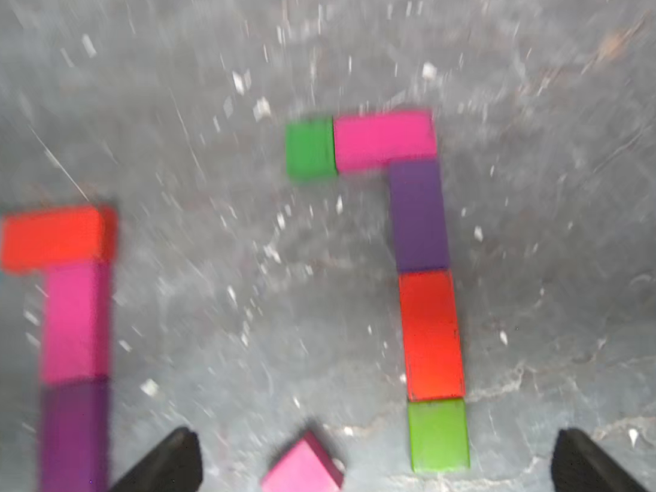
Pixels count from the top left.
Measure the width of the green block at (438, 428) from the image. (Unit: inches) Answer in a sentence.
Width-wise, the green block at (438, 428) comes in at 1.1 inches.
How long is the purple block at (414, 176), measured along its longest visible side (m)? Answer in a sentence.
Judging from the image, the purple block at (414, 176) is about 0.059 meters long.
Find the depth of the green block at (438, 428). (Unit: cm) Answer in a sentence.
In camera coordinates, the green block at (438, 428) has a depth of 20.5 centimeters.
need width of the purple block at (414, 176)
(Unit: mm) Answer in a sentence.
Edge to edge, the purple block at (414, 176) spans 30 millimeters.
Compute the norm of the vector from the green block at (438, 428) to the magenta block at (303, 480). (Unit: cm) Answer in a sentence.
As the crow flies, the green block at (438, 428) to the magenta block at (303, 480) is 7.2 centimeters.
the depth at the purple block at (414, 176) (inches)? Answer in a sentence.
From where the picture was taken, the purple block at (414, 176) is about 9.2 inches away.
